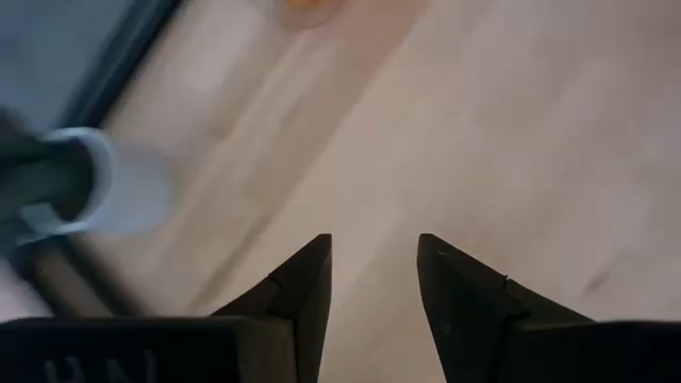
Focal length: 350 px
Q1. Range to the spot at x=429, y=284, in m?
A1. Roughly 0.098 m.

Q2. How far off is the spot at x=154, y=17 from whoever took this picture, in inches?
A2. It's roughly 14.8 in from the lens.

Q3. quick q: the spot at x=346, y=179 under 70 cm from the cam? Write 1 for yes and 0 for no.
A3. 1

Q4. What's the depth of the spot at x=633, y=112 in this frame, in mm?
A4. 253 mm from the camera.

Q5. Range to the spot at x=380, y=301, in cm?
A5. 29.4 cm, roughly.

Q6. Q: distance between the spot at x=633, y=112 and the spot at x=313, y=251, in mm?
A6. It's about 286 mm.

